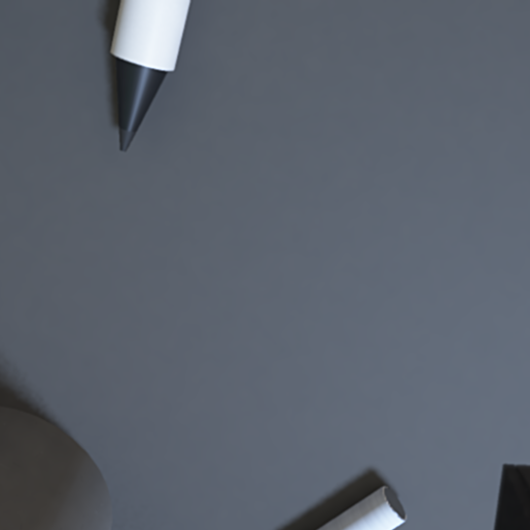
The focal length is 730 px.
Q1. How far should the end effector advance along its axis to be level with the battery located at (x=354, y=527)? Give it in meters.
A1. 0.132 m

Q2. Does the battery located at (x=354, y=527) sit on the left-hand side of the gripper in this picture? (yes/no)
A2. no

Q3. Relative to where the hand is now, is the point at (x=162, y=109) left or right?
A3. left

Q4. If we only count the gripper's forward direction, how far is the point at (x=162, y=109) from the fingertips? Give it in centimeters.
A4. 14.5 cm

